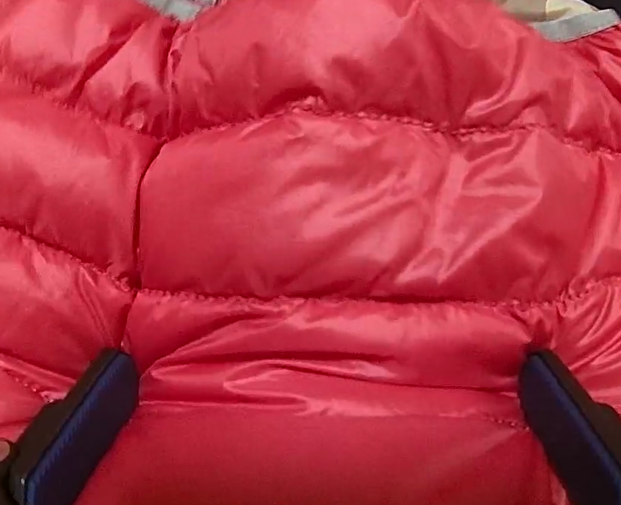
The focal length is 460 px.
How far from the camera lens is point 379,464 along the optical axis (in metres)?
0.091

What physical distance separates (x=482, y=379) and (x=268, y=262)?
0.199ft

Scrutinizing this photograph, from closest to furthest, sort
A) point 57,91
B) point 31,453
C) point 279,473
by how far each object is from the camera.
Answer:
point 31,453, point 279,473, point 57,91

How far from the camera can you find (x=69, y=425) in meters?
0.078

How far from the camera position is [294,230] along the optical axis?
10.3 centimetres

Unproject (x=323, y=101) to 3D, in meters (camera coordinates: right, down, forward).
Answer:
(0.003, -0.037, 0.106)

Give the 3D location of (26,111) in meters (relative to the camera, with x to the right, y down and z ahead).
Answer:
(-0.081, -0.038, 0.106)

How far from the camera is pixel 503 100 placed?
106 millimetres

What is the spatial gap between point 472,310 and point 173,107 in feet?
0.305

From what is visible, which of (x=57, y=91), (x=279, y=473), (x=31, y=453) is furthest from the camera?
(x=57, y=91)

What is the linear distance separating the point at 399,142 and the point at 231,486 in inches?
3.43

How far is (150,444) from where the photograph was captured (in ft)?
0.308

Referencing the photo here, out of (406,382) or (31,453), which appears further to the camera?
(406,382)

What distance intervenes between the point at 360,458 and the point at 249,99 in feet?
0.292

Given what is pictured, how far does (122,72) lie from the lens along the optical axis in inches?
4.37

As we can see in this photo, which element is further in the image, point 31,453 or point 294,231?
point 294,231

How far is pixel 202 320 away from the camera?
0.349 ft

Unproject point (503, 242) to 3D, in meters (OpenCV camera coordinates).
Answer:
(0.046, -0.002, 0.101)

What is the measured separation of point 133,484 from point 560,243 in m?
0.116

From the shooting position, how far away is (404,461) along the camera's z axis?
9.2 centimetres

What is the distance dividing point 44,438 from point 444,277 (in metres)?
0.093

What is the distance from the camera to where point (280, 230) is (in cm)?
10.3
